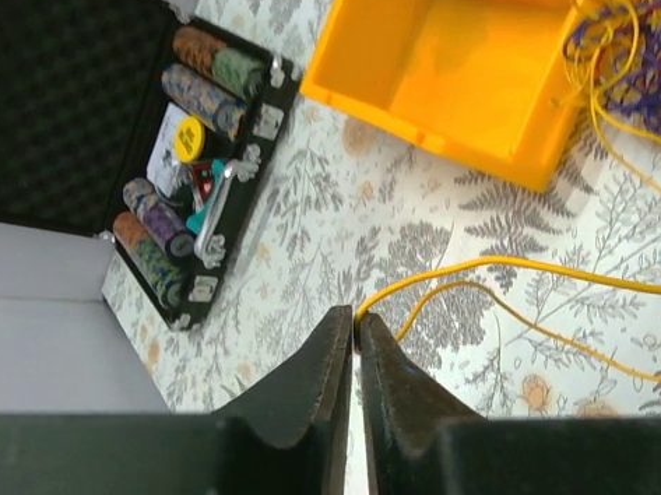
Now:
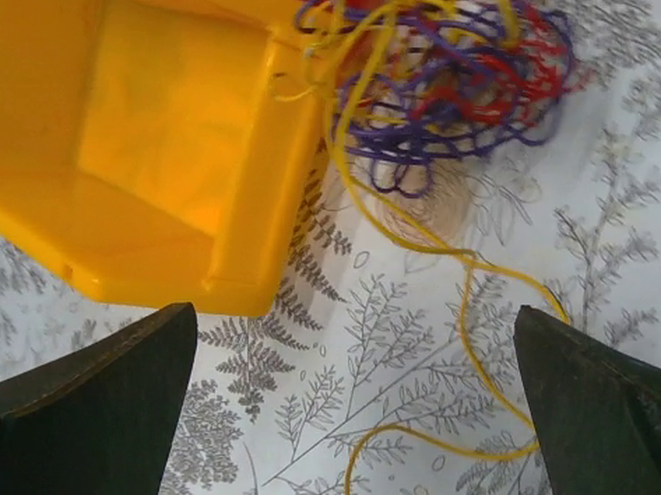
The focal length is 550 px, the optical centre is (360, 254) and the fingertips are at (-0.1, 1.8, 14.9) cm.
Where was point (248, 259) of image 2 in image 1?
[537, 149]
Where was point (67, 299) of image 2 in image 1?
[359, 213]
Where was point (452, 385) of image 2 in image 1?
out of view
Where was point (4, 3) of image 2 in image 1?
out of view
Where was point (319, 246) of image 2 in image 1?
[581, 155]
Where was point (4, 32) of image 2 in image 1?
[372, 13]
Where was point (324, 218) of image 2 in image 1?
[588, 135]
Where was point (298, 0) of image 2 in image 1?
out of view
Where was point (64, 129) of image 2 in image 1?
[386, 86]
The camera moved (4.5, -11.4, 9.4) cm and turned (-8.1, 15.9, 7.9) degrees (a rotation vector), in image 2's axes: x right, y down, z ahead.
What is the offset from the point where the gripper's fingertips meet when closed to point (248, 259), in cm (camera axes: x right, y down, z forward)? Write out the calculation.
In image 1: (537, 149)
Lens distortion: small
With the camera's turn undone = (537, 149) rotated by (8.1, -15.9, -7.9) degrees = (361, 59)
Shift in y = 59 - 259 = -200 px
Pixels from centre = 59 - 254 = -195 px
Depth = (focal length · move down - pixels from centre · move ahead) / shift = (550 · (-11.4) - (-195) · 9.4) / (-200) = (-6270 - (-1833)) / (-200) = -4437 / (-200) = 22.2 cm
Right of the camera = (x - centre x) · depth / focal length = (248 - 360) · 22.2 / 550 = -4.5 cm
Down from the camera = (y - centre y) · depth / focal length = (259 - 254) · 22.2 / 550 = 0.2 cm
Offset = (right, down, depth) - fingertips = (-4.5, 0.2, 22.2) - (-0.1, 1.8, 14.9) = (-4.4, -1.6, 7.3) cm
Is that point where the fingertips would close? no
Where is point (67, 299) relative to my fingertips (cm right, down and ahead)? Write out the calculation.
In image 1: (359, 213)
Lens distortion: small
With the camera's turn undone = (359, 213) rotated by (8.1, -15.9, -7.9) degrees = (189, 141)
Shift in y = 141 - 299 = -158 px
Pixels from centre = 141 - 254 = -113 px
Depth = (focal length · move down - pixels from centre · move ahead) / shift = (550 · (-11.4) - (-113) · 9.4) / (-158) = (-6270 - (-1062.2)) / (-158) = -5207.8 / (-158) = 33.0 cm
Right of the camera ≈ -17.8 cm
Down from the camera ≈ 2.8 cm
Offset = (right, down, depth) - fingertips = (-17.8, 2.8, 33.0) - (-0.1, 1.8, 14.9) = (-17.7, 1.0, 18.1) cm
Is that point where the fingertips would close? no
